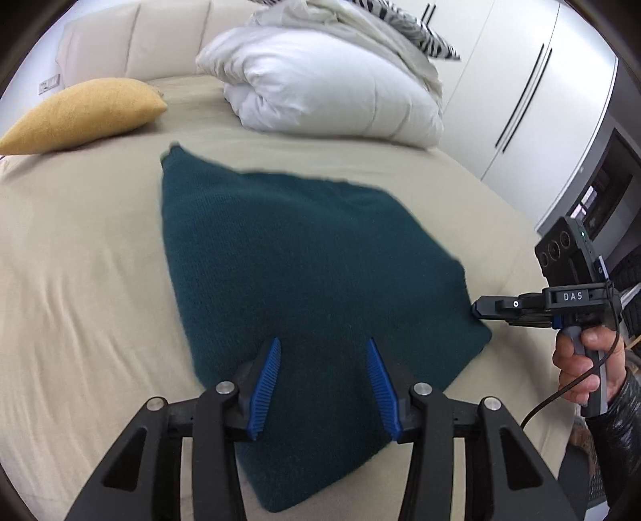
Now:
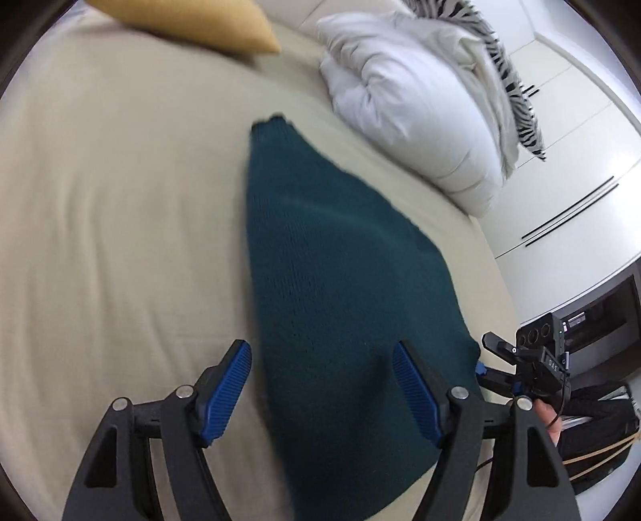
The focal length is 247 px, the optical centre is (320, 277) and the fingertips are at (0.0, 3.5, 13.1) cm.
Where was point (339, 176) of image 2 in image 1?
[236, 176]
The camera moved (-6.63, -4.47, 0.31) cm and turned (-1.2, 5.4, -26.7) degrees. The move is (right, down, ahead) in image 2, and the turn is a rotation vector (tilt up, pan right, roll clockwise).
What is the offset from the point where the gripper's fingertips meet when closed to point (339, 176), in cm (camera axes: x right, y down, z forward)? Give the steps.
Same point in image 1: (236, 176)
Lens distortion: large, but it mostly cancels out here
Without the rotation = (236, 176) rotated by (1.2, -5.4, 26.7) degrees = (268, 134)
Disparity in x = 268 - 339 = -71 px
Pixels from centre = 268 - 320 = -52 px
Depth = (focal length · move right - pixels from centre · move ahead) / disparity = (247 · (-6.63) - (-52) · 0.31) / (-71) = (-1637.61 - (-16.12)) / (-71) = -1621.49 / (-71) = 22.8 cm
Right of the camera ≈ 1.9 cm
Down from the camera ≈ -10.0 cm
Offset = (right, down, depth) - fingertips = (1.9, -10.0, 22.8) - (0.0, 3.5, 13.1) = (1.9, -13.5, 9.7) cm
Between the fingers? no
